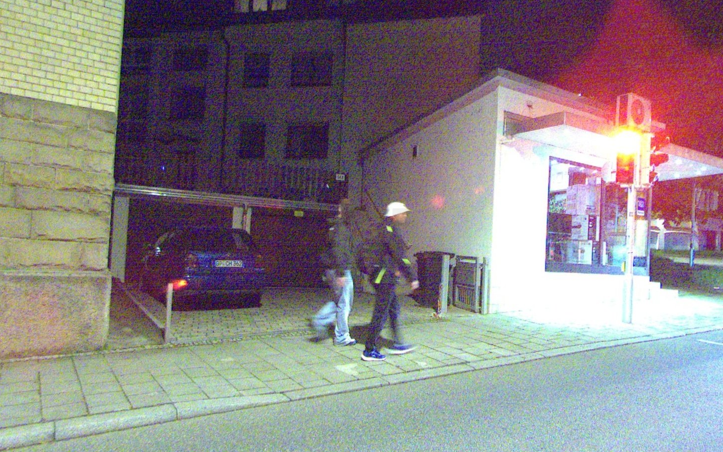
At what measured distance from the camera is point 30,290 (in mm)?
4972

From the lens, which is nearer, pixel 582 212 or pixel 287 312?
pixel 287 312

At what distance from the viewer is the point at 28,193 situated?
5.00 m

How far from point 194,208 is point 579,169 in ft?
30.2

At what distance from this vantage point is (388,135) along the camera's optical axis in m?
14.3

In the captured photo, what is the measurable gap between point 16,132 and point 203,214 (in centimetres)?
743

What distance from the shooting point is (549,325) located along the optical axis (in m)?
7.79

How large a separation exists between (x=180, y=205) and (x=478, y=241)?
24.0ft

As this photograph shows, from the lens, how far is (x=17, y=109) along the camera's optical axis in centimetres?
497

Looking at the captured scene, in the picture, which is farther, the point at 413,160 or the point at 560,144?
the point at 413,160

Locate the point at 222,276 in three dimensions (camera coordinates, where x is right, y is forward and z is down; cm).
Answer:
(-231, 796, 81)

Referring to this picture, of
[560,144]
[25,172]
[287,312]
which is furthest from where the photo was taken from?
[560,144]

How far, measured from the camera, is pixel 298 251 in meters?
13.3

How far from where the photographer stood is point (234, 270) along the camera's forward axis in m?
8.12

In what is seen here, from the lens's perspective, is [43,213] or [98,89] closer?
[43,213]

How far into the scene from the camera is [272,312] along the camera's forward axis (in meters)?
7.92

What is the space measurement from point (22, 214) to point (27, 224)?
11 cm

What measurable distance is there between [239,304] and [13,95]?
4.76 metres

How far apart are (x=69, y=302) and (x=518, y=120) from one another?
7.55 meters

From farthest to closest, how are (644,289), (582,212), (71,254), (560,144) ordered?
(644,289)
(582,212)
(560,144)
(71,254)

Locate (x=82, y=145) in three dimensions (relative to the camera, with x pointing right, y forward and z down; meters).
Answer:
(-3.14, 5.31, -0.87)

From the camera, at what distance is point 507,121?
30.3ft

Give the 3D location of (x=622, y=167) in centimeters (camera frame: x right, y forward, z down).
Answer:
(446, 872, -96)
